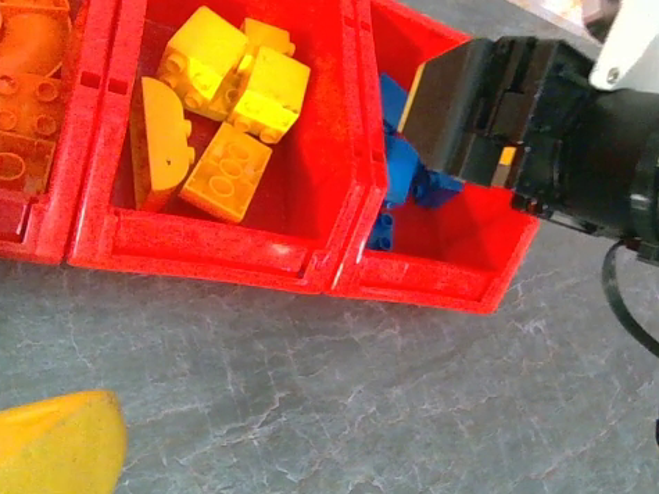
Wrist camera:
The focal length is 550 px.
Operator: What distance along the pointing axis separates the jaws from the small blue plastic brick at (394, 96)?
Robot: 29.3 cm
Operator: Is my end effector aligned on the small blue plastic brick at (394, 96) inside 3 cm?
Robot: yes
